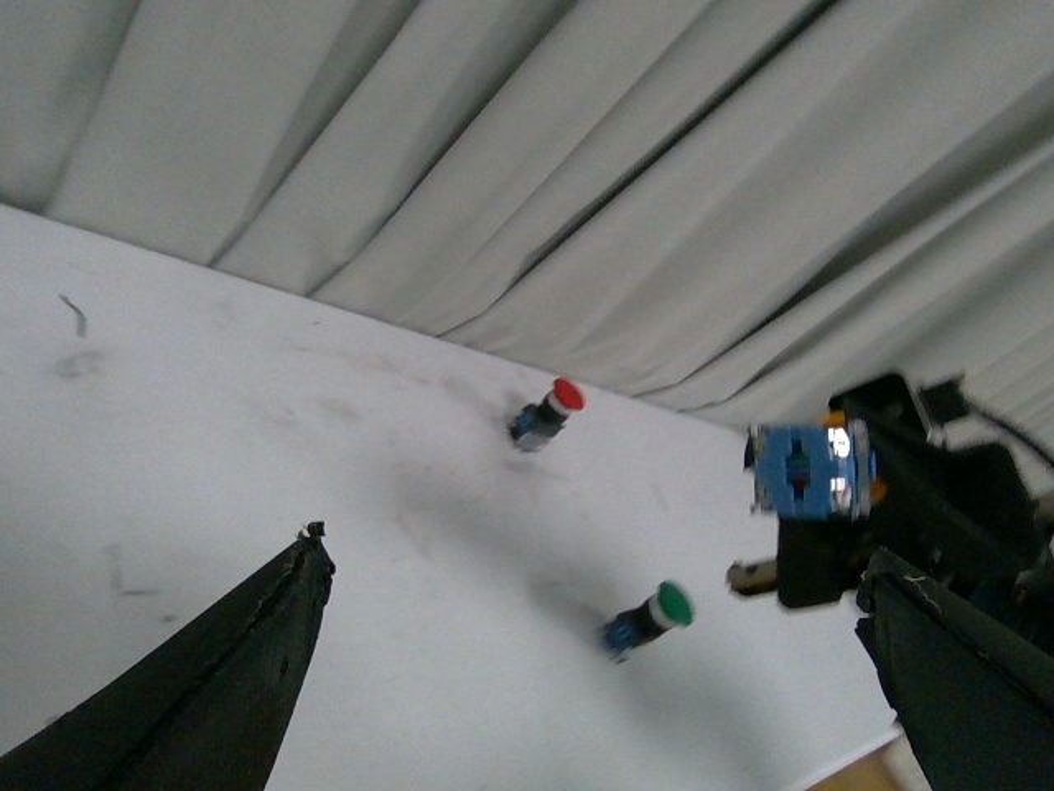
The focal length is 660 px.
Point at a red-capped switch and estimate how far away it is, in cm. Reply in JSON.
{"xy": [547, 411], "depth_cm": 62.0}
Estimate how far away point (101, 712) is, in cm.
6.4
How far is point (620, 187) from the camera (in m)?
0.563
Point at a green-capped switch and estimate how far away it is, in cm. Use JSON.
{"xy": [652, 617], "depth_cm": 52.0}
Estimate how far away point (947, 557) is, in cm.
26.9
